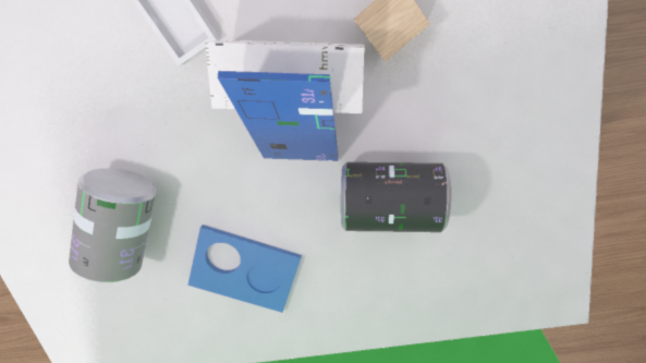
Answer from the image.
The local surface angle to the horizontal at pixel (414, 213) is 4°.
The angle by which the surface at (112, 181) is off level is 90°.
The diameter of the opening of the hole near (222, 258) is 4.3 centimeters.
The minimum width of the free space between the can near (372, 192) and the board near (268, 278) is 8.3 centimeters.
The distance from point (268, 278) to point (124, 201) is 18.9 centimeters.
